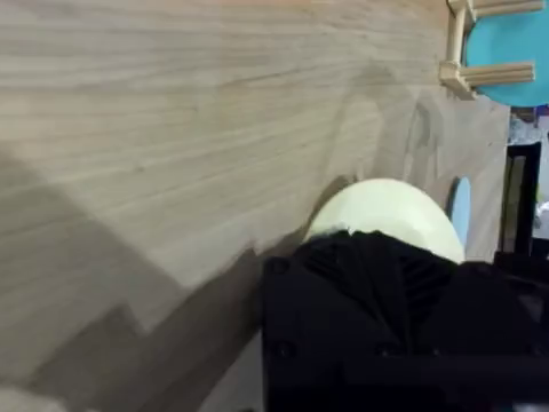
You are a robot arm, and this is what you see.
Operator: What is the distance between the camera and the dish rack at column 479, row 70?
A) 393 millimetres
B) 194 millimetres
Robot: A) 393 millimetres
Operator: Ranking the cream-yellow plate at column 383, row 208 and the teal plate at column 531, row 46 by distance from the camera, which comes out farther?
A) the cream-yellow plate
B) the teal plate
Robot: B) the teal plate
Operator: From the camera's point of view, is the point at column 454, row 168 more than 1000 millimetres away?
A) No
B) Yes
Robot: A) No
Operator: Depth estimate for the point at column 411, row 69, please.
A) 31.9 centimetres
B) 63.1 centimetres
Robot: A) 31.9 centimetres
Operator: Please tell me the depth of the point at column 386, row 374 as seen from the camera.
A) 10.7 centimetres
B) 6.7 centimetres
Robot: A) 10.7 centimetres
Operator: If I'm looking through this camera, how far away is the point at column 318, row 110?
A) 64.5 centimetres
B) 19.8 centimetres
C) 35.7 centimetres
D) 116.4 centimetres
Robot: B) 19.8 centimetres
